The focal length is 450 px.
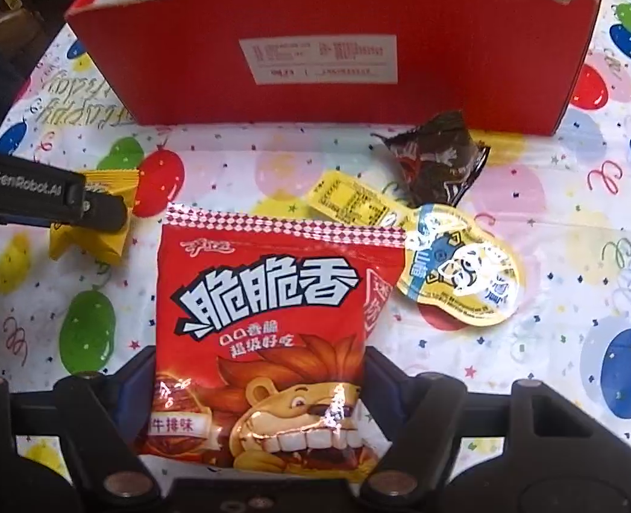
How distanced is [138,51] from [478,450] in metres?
0.270

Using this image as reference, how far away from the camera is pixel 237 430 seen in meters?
0.121

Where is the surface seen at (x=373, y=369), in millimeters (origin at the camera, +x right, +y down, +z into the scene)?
(17, 32, 124)

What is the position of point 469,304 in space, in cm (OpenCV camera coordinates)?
(7.3, 2.2, 20.3)

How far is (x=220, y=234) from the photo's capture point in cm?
15.1

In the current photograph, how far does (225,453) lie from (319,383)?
3.4 cm

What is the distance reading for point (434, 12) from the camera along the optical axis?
0.580ft

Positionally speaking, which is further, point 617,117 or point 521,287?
point 617,117

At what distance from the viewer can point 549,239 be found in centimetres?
21.8

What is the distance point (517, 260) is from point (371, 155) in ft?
0.333

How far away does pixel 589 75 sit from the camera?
260 millimetres

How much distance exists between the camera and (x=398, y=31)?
0.192 m

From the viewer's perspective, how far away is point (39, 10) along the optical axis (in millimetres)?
1846

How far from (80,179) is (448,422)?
0.494 ft

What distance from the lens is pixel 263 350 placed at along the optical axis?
132mm

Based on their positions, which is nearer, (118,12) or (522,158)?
(118,12)

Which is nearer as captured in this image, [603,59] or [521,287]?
[521,287]

